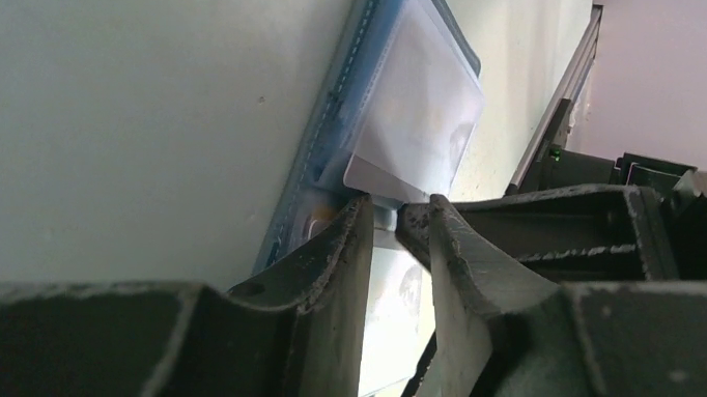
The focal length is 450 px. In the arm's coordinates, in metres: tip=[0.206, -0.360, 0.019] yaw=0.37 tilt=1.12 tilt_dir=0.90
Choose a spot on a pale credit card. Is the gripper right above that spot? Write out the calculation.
Pale credit card: pixel (417, 107)
Spot straight below the gripper: (357, 191)
Gap right in the picture: about 0.017 m
Gap up in the picture: about 0.028 m
Picture right, in the arm's axes = (cos(yaw), sin(yaw)) = (cos(0.37), sin(0.37)) = (0.932, 0.362)
Picture up, in the arm's axes = (-sin(yaw), cos(yaw)) = (-0.362, 0.932)
Move = gap right * picture right + gap up * picture up = 0.017 * (0.932, 0.362) + 0.028 * (-0.362, 0.932) = (0.006, 0.032) m
New position = tip + move = (0.206, -0.360) + (0.006, 0.032) = (0.212, -0.328) m
Length of the move = sqrt(0.006^2 + 0.032^2) = 0.033 m
Lined up (within 0.02 m)? 0.033 >= 0.02, so no
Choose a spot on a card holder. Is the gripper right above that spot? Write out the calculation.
Card holder: pixel (360, 55)
Spot straight below the gripper: (357, 191)
Gap right in the picture: about -0.009 m
Gap up in the picture: about 0.051 m
Picture right, in the arm's axes = (cos(yaw), sin(yaw)) = (cos(0.37), sin(0.37)) = (0.932, 0.362)
Picture up, in the arm's axes = (-sin(yaw), cos(yaw)) = (-0.362, 0.932)
Move = gap right * picture right + gap up * picture up = -0.009 * (0.932, 0.362) + 0.051 * (-0.362, 0.932) = (-0.027, 0.044) m
New position = tip + move = (0.206, -0.360) + (-0.027, 0.044) = (0.179, -0.316) m
Length of the move = sqrt((-0.027)^2 + 0.044^2) = 0.052 m
Lined up (within 0.02 m)? 0.052 >= 0.02, so no
